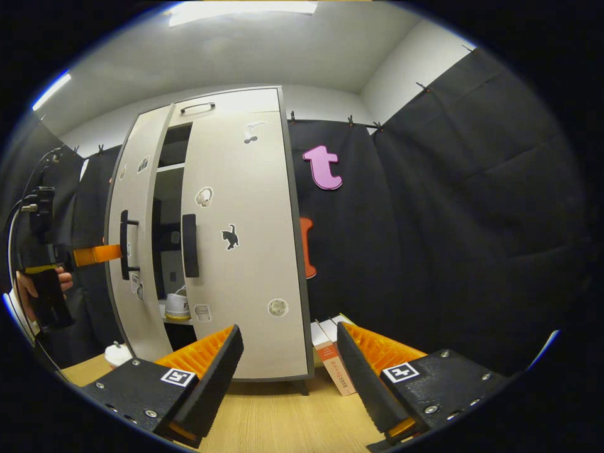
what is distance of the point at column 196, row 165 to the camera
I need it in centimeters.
42.9 cm
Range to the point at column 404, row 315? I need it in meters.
0.859 m
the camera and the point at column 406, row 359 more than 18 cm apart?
No
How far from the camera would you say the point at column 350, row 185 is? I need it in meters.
1.014 m
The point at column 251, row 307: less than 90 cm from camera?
Yes
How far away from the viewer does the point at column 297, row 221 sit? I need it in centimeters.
43.2 cm
